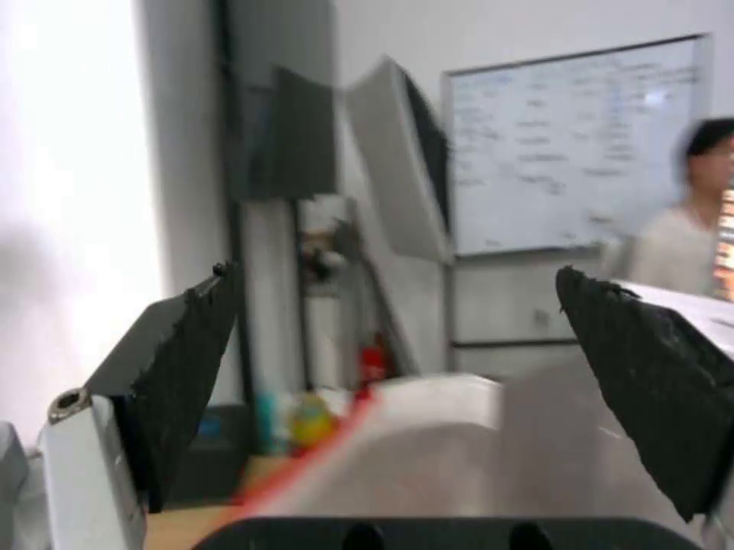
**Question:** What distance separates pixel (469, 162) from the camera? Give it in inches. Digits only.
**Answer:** 102.1

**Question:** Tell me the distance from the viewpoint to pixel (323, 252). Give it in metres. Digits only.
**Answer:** 2.217

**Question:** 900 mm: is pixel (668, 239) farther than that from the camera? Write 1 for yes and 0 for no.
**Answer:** 1

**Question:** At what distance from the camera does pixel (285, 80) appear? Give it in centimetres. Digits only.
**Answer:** 104.7

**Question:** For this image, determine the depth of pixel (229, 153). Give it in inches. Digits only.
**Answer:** 31.2

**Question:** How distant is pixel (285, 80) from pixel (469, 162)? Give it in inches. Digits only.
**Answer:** 71.4

